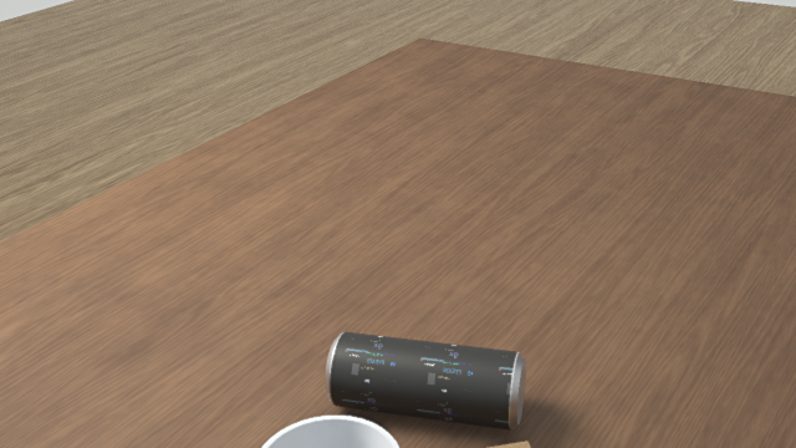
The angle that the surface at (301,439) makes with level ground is 80°.
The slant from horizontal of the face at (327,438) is 80°.
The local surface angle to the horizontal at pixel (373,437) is 79°.
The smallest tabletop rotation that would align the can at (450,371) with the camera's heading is 74°.
